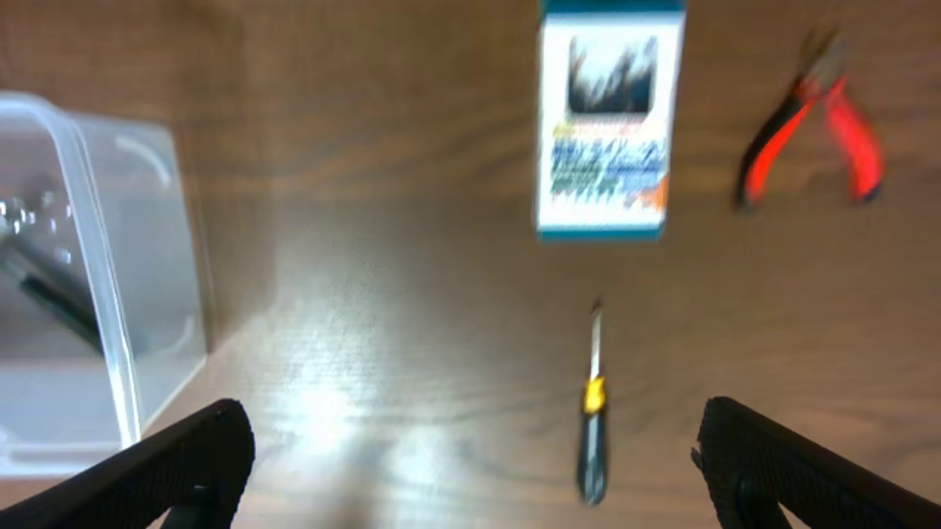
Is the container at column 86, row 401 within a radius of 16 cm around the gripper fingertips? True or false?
False.

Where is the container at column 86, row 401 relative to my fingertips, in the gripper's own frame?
Left 27.7 cm, down 16.3 cm, forward 19.6 cm.

